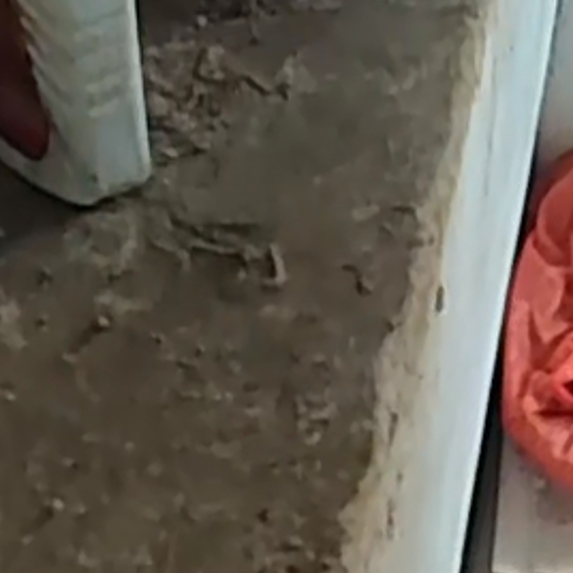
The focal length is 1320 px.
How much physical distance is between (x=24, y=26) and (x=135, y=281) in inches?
2.42

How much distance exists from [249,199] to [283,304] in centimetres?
3.4

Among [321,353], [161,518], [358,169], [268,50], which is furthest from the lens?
[268,50]

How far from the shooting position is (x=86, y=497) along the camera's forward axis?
258 millimetres

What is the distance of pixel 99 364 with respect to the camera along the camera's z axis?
281mm

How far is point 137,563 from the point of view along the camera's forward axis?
0.249 meters

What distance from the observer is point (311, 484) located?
10.27 inches

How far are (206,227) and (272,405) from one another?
0.054m

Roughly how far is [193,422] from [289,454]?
0.070ft

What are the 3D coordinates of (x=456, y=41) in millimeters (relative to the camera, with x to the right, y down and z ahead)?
(46, -66, 353)

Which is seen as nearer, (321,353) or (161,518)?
(161,518)

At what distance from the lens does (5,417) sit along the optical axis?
0.885 feet

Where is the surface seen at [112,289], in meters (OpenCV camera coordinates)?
(-0.039, 0.001, 0.297)

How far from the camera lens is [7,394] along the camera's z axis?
27.6cm

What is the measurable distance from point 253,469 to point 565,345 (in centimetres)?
89.0

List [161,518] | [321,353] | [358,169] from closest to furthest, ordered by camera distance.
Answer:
[161,518], [321,353], [358,169]

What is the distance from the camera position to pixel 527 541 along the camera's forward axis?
1.101 metres

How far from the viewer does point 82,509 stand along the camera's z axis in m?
0.256

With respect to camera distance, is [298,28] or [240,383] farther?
[298,28]

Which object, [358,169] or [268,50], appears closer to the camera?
[358,169]

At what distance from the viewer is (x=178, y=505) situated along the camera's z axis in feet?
0.846

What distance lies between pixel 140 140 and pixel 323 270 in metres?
0.051

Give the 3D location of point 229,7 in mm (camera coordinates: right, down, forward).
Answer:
(-16, -78, 369)
